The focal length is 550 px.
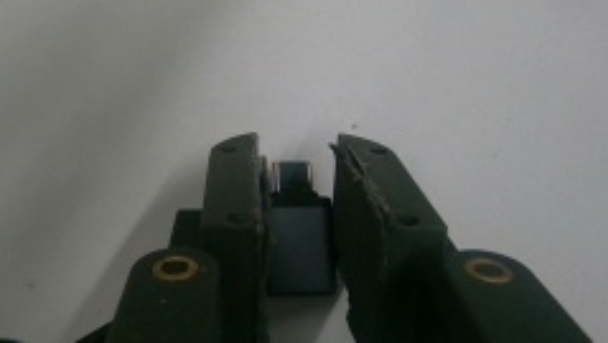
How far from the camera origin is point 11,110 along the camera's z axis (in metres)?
0.111

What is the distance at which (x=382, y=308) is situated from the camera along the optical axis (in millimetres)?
77

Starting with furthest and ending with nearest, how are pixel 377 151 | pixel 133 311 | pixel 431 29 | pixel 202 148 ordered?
pixel 431 29 > pixel 202 148 > pixel 377 151 > pixel 133 311

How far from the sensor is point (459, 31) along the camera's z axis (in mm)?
138

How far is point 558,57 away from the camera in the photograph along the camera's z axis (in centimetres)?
14.1

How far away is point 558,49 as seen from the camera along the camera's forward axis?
14.1cm

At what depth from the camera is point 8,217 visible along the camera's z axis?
0.104m

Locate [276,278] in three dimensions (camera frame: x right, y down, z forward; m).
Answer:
(-0.005, 0.017, 0.089)

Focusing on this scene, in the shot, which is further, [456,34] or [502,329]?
[456,34]

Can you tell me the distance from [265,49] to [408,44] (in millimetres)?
35

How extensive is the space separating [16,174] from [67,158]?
0.034 ft

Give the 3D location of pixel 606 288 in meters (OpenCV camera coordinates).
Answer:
(0.062, 0.024, 0.122)

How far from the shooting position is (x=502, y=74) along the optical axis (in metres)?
0.136

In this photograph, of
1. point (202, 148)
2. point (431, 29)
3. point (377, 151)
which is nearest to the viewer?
point (377, 151)

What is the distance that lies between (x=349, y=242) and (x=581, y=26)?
98 mm

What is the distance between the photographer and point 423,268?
0.252 ft

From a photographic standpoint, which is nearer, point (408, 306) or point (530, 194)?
point (408, 306)

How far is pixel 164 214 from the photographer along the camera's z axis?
110 mm

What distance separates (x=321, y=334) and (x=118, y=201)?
48mm

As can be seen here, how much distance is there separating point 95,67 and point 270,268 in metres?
0.064

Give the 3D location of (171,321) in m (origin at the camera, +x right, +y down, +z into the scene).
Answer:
(-0.015, 0.017, 0.061)

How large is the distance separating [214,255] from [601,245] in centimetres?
9.0

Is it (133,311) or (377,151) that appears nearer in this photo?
(133,311)
